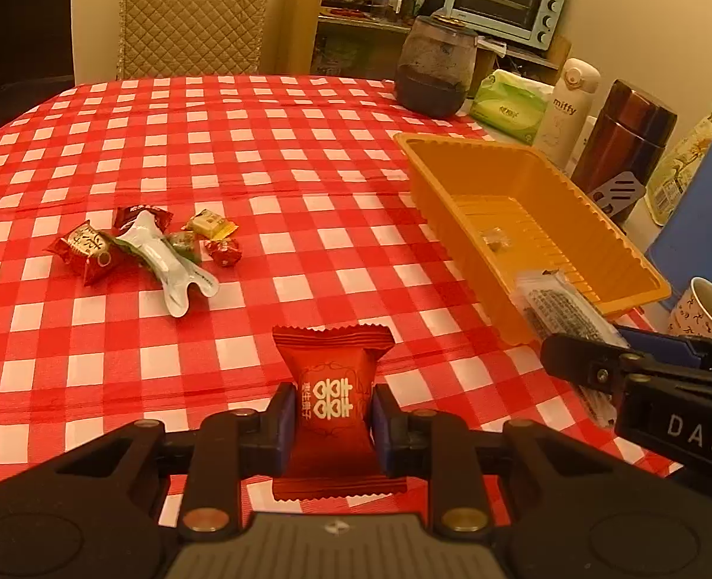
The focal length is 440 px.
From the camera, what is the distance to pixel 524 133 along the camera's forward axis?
0.711 m

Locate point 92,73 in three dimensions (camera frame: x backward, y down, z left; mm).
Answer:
(-1179, -738, 889)

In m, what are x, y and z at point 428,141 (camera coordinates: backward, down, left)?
(-0.462, -0.161, -0.081)

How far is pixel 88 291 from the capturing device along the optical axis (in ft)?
1.003

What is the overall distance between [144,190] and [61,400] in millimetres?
242

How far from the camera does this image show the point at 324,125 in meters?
0.582

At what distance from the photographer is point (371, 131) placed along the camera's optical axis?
1.963ft

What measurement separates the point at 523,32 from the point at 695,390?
1.536m

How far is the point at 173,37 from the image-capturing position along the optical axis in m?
1.025

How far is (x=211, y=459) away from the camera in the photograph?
7.8 cm

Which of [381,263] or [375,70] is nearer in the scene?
[381,263]

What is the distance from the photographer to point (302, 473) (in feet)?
0.427

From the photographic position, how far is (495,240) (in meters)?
0.442

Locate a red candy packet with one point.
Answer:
(331, 394)

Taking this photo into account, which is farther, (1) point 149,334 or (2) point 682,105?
(2) point 682,105

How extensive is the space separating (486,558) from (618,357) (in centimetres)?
12.2

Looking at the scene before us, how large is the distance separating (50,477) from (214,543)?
0.112ft

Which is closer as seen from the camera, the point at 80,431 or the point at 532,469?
the point at 532,469
